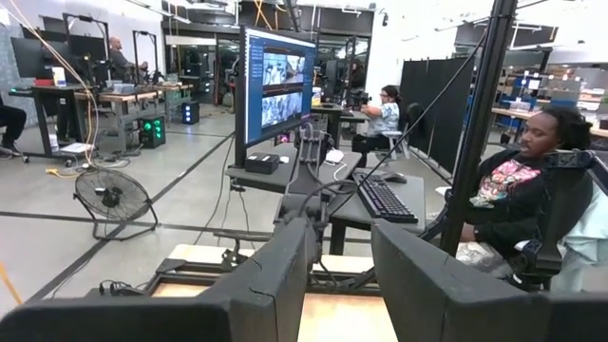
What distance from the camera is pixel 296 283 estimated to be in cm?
8.4

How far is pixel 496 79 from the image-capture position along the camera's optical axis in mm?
627

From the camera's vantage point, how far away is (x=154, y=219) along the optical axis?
2.823 metres

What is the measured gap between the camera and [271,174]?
1.259 metres

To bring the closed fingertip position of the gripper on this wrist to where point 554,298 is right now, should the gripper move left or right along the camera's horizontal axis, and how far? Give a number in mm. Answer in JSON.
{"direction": "right", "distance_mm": 19}

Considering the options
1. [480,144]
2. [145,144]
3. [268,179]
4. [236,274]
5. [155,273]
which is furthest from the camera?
[145,144]

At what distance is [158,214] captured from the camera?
2935 millimetres

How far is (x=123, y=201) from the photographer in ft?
8.112

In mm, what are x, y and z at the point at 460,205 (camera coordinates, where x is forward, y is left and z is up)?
(708, -356, -73)

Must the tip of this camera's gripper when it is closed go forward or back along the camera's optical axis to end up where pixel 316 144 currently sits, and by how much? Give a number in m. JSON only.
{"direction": "forward", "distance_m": 0.527}

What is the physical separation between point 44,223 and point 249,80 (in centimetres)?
266.5

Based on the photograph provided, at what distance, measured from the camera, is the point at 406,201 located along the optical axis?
1221mm

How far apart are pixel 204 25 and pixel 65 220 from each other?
13.545 ft

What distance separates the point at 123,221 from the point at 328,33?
430.4 cm

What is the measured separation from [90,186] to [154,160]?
2.046 metres

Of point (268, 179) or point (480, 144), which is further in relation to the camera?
point (268, 179)

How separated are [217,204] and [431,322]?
10.866 feet

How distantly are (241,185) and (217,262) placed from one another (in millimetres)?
446

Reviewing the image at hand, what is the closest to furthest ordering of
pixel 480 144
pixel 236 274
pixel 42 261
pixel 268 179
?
pixel 236 274 < pixel 480 144 < pixel 268 179 < pixel 42 261

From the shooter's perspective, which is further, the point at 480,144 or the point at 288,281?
the point at 480,144

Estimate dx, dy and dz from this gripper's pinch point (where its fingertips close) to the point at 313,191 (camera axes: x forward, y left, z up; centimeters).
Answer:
(43.3, -0.1, -1.1)

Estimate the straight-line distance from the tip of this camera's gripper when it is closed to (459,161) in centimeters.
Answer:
68.0

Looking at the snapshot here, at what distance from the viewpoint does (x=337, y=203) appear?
3.888ft

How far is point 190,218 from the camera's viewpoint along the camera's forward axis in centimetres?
291.9

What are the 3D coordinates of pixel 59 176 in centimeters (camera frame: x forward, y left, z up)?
(359.0, 291.8, -2.4)

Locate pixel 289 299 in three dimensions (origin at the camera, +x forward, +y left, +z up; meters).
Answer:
(0.073, 0.004, -0.030)

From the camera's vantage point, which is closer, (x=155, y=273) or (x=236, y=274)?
(x=236, y=274)
